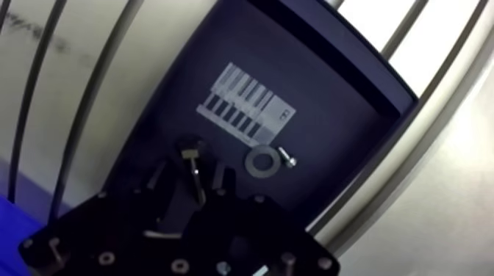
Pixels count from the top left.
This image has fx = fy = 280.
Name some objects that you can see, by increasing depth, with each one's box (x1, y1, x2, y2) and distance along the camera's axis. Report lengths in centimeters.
- metal bolt: [99, 252, 115, 266], 7.9 cm
- metal bolt: [49, 237, 64, 266], 9.3 cm
- small silver screw: [254, 195, 265, 203], 12.8 cm
- metal washer: [245, 145, 282, 178], 17.8 cm
- metal bolt: [277, 147, 297, 169], 17.8 cm

